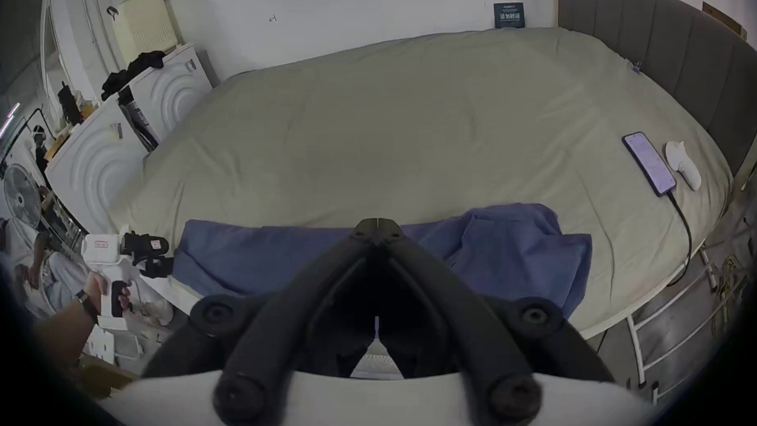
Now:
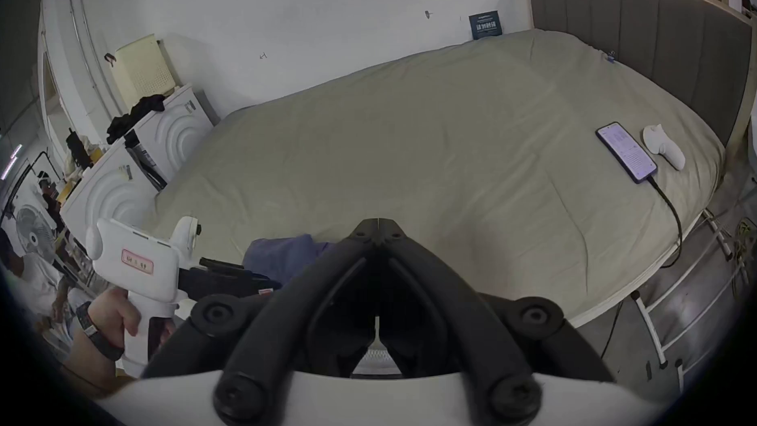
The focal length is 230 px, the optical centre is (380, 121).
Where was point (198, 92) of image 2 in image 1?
[200, 51]
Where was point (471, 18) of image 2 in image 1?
[496, 6]
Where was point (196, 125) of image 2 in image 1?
[195, 85]
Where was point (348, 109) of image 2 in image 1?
[361, 82]
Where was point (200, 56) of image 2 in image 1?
[206, 14]
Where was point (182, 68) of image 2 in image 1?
[186, 25]
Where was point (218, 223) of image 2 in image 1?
[208, 192]
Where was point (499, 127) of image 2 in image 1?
[527, 119]
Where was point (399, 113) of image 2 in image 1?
[418, 91]
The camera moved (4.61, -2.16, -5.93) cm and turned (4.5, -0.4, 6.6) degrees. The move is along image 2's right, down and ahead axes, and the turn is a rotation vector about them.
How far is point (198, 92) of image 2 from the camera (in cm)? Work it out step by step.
Match in image 1: (200, 51)
Lens distortion: too large to triangulate
Estimated depth ~ 137.0 cm
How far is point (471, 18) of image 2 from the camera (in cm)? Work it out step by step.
Match in image 1: (496, 6)
Lens distortion: too large to triangulate
Estimated depth ~ 110.7 cm
